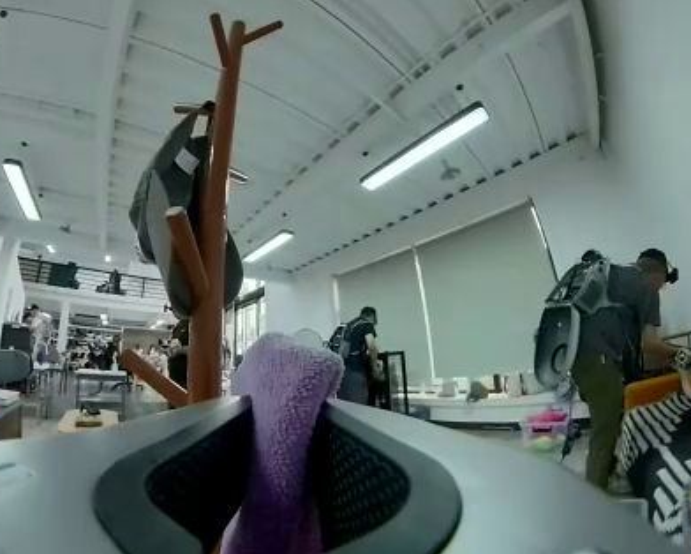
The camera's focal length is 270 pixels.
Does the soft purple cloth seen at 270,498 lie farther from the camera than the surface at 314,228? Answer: No
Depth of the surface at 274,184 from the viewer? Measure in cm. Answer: About 274.2 cm from the camera.
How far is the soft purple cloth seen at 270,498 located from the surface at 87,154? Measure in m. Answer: Somewhere around 3.061 m.
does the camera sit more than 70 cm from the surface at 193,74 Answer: Yes
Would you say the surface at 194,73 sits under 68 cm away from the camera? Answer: No
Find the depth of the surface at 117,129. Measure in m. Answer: 1.525 m.
